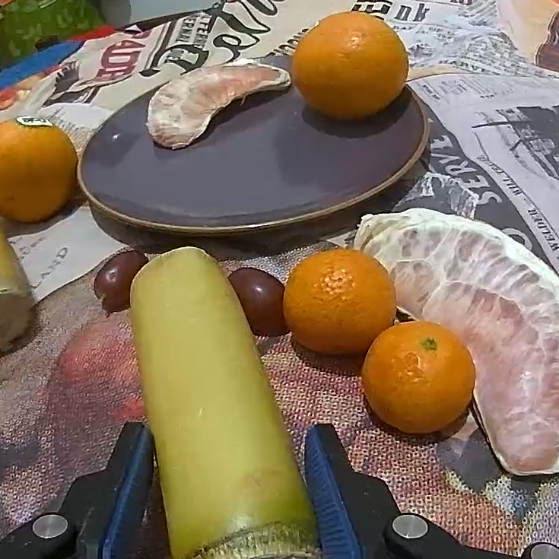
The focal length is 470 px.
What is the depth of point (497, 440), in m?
0.12
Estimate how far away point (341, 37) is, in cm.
21.0
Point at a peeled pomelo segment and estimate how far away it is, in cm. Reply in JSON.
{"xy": [544, 398], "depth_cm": 11.3}
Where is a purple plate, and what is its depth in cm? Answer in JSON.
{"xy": [269, 164], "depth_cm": 23.4}
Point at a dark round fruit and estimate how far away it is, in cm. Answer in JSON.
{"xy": [261, 295], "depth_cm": 16.2}
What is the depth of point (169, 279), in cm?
14.6
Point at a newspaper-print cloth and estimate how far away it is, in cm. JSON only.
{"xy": [557, 141], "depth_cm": 20.6}
